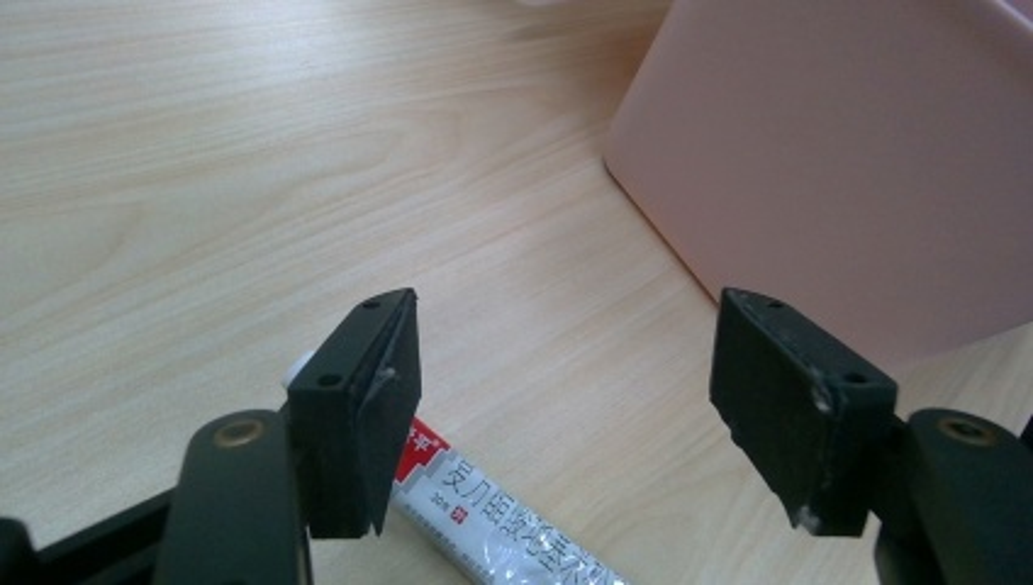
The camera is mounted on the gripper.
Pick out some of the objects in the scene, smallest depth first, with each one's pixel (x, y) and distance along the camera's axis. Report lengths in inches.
- white toothpaste tube: [490, 535]; 5.5 in
- pink plastic box: [866, 166]; 6.0 in

